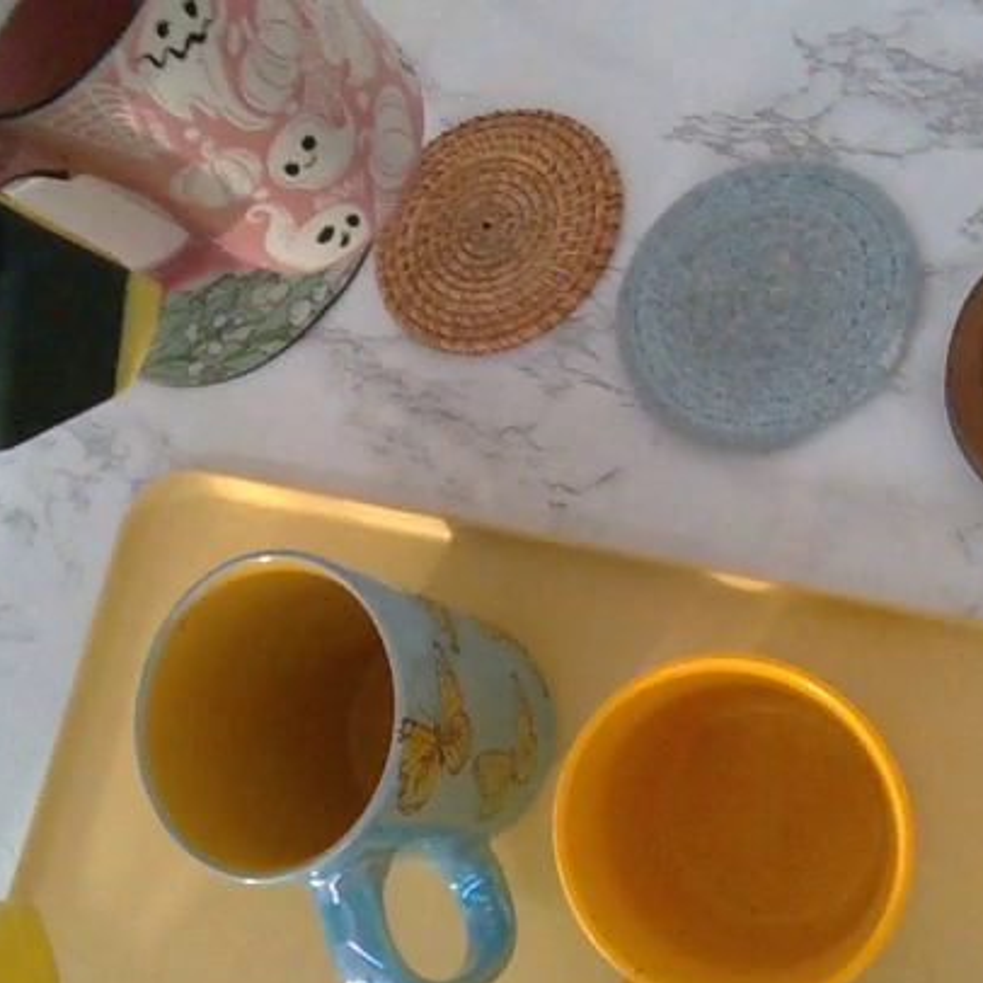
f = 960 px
Input: Which piece, right or left, would the orange mug at (737, 834) land in if the picture were sliced top to bottom at a point between the blue butterfly mug at (337, 725) and the orange mug at (737, 834)?
Output: Right
Input: Cropping steadily from the right border, which object starts losing pixels first: the blue butterfly mug at (337, 725) or the orange mug at (737, 834)?
Output: The orange mug
Input: Left or right: which direction should I push the grey-blue coaster at (768, 291) to widen its gap from the photo's centre line?
Output: Right
